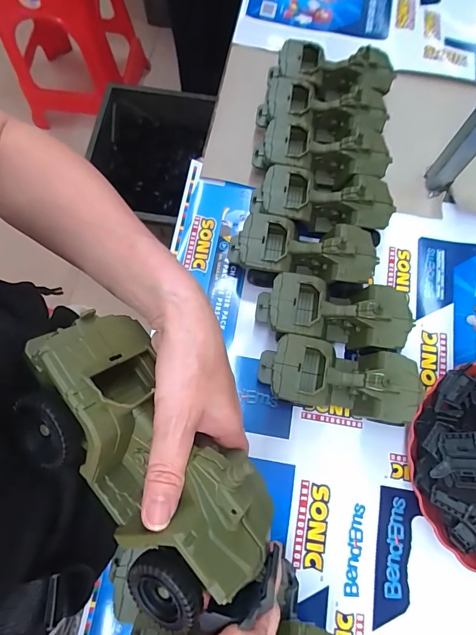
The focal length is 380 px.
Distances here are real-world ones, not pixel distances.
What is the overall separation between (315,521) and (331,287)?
0.966ft

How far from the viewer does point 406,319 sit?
46.3cm

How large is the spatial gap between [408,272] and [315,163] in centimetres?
20.8

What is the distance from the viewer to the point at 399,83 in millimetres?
671

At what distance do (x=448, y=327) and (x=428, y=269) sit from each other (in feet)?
0.29

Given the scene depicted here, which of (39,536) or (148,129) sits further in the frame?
(148,129)

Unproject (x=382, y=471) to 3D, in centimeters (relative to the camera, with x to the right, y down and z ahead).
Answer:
(18.1, 19.2, 47.6)

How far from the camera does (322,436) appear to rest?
489 millimetres

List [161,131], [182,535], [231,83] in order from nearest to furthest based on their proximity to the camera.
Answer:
[182,535] < [231,83] < [161,131]

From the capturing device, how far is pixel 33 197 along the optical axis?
26.2cm

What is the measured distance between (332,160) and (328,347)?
276 millimetres

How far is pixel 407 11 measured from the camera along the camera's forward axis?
69.7 cm

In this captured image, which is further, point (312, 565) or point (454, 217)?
point (454, 217)

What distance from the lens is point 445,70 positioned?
0.67m

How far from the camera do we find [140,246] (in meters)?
0.25

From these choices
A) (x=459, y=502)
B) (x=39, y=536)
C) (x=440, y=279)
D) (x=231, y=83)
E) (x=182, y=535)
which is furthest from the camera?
(x=231, y=83)

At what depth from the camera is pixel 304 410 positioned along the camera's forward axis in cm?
49.6

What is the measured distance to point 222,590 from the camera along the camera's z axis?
19.0 centimetres

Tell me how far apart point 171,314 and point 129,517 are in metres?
0.12

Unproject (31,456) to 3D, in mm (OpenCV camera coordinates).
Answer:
(-121, 81, 222)

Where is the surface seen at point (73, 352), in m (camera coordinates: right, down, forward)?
(-0.092, 0.020, 0.213)

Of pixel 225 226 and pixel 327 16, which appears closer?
pixel 225 226

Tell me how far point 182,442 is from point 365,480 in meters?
0.35
